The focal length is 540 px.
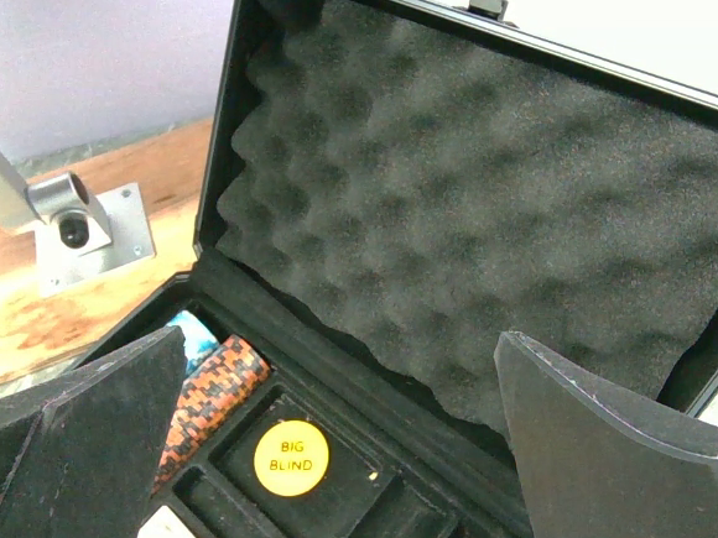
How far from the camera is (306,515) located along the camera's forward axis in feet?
1.092

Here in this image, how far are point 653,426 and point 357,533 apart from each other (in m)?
0.273

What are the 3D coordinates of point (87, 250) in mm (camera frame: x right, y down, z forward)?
(-237, -16, 465)

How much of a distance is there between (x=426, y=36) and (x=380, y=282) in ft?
0.459

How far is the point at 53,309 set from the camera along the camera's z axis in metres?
0.442

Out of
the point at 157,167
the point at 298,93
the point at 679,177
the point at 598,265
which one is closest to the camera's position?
the point at 679,177

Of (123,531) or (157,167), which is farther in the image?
(157,167)

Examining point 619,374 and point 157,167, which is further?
point 157,167

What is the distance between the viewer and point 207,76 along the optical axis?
561mm

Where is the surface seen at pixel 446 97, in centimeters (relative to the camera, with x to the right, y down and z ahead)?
(4.5, -8.9, 27.8)

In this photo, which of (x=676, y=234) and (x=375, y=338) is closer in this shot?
(x=676, y=234)

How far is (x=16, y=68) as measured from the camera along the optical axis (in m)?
0.510

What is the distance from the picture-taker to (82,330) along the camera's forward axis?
428 mm

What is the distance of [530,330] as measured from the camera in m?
0.279

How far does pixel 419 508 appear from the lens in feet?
1.071

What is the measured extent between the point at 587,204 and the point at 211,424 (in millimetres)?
261

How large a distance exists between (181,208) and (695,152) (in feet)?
1.335

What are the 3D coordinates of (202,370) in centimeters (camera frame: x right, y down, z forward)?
(-10.5, 6.8, 36.0)

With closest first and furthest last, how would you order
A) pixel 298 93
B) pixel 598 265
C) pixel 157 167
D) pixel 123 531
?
pixel 123 531
pixel 598 265
pixel 298 93
pixel 157 167

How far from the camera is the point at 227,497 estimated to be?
1.105 ft

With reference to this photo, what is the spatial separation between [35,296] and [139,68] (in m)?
0.247

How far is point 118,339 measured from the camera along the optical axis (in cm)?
37.9

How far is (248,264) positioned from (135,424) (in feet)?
0.905
